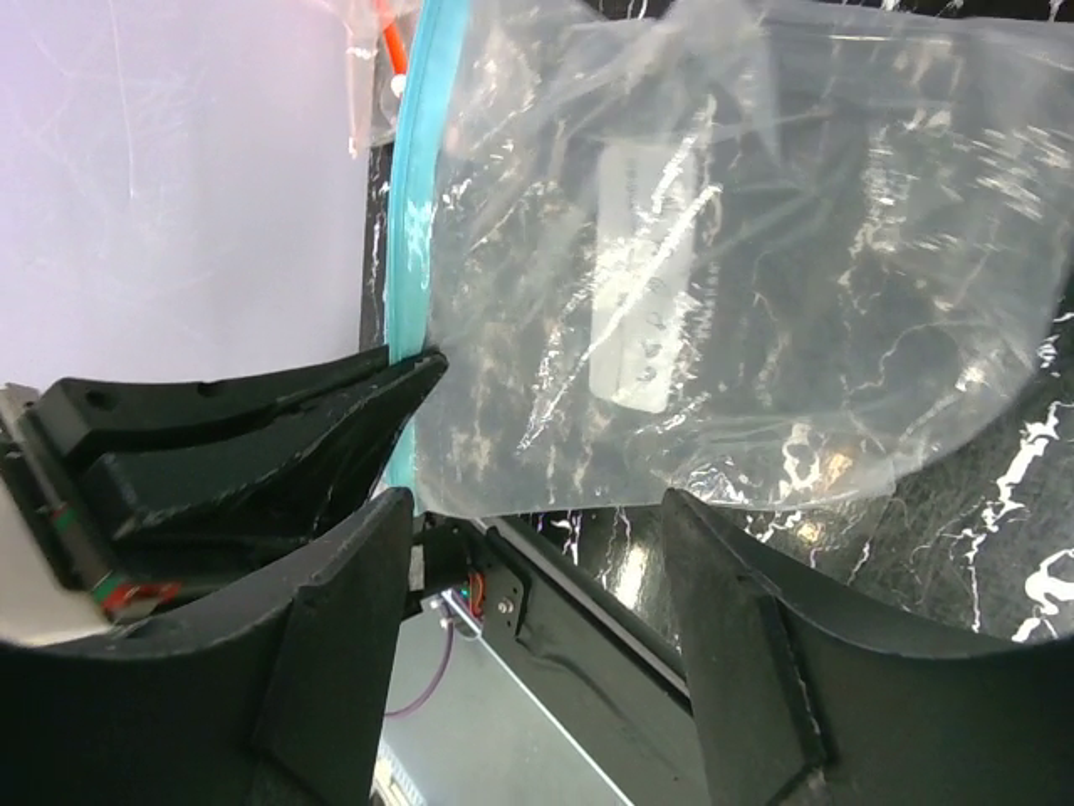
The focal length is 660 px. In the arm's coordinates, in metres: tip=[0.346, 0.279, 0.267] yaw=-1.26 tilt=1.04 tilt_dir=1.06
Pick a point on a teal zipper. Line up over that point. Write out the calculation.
Teal zipper: at (411, 158)
Spot straight below the gripper: (944, 385)
Error right in the image: about -0.069 m
Error up in the image: about 0.084 m
Image right, in the arm's axes = (cos(yaw), sin(yaw)) = (cos(-1.26), sin(-1.26)) = (0.306, -0.952)
Image up, in the arm's axes = (-sin(yaw), cos(yaw)) = (0.952, 0.306)
Move = error right * image right + error up * image up = -0.069 * (0.306, -0.952) + 0.084 * (0.952, 0.306) = (0.059, 0.091) m
New position = tip + move = (0.346, 0.279) + (0.059, 0.091) = (0.405, 0.370) m
Distance to move = sqrt(0.059^2 + 0.091^2) = 0.108 m
Already lined up (within 0.02 m)? 0.108 >= 0.02, so no
